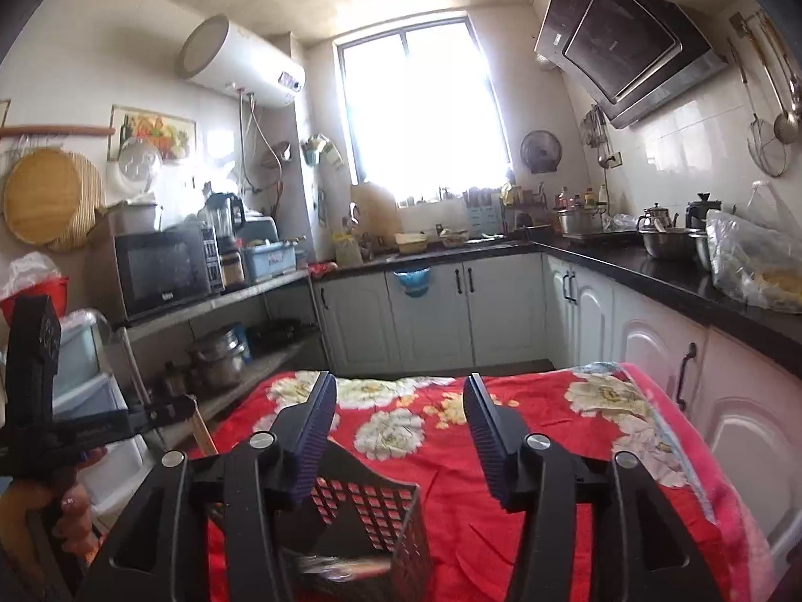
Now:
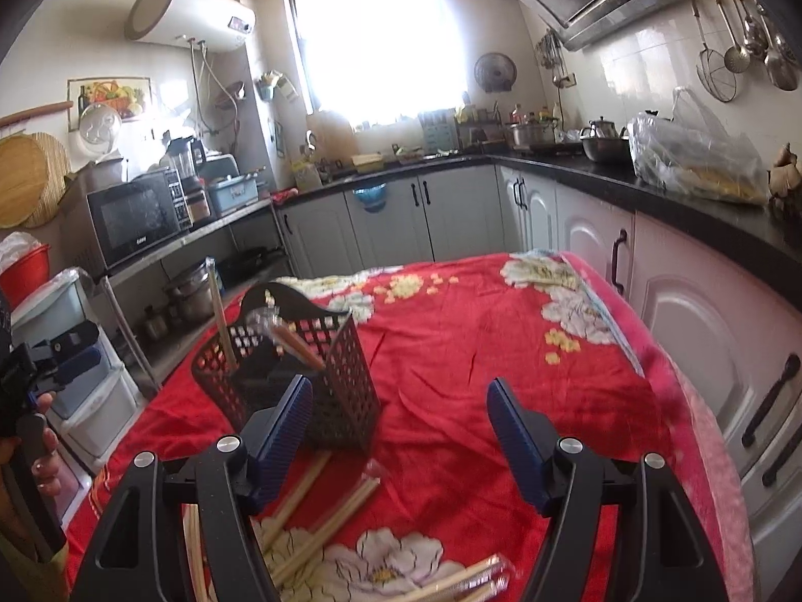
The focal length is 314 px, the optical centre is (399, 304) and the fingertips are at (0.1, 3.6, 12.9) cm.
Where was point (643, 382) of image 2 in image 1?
[714, 531]
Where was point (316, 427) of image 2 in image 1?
[354, 589]
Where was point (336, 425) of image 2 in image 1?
[380, 589]
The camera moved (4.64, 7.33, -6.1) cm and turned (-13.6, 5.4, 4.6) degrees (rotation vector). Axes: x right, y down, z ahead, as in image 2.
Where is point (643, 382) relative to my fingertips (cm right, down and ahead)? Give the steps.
In image 1: (714, 531)
Lens distortion: too large to triangulate
Depth by eye: about 23.2 cm
Right of the camera: about 24.1 cm
Down from the camera: about 7.8 cm
Offset = (right, down, depth) - fingertips = (24.1, 7.8, 23.2) - (0.1, 3.6, 12.9) = (24.0, 4.2, 10.3) cm
Between the fingers? no
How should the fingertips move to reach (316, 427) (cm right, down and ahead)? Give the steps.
In image 1: (354, 589)
Lens distortion: too large to triangulate
Depth by eye: about 27.7 cm
Right of the camera: about -8.0 cm
Down from the camera: about 11.9 cm
Offset = (right, down, depth) - fingertips = (-8.0, 11.9, 27.7) - (0.1, 3.6, 12.9) = (-8.1, 8.3, 14.8) cm
Between the fingers? no
